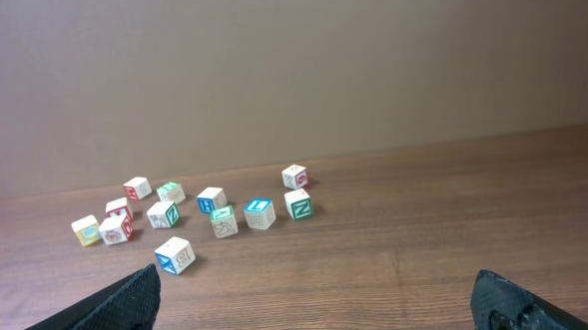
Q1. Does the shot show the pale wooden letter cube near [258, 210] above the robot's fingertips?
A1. yes

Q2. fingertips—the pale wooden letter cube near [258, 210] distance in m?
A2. 0.352 metres

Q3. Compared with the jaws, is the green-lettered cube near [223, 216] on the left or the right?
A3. left

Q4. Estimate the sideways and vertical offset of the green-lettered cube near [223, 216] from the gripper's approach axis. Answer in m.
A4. left by 0.129 metres, then down by 0.173 metres

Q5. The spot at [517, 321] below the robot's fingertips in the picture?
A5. yes

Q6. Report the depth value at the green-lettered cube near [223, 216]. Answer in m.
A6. 0.439 metres

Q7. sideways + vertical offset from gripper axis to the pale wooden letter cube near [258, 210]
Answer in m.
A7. left by 0.081 metres, then down by 0.165 metres

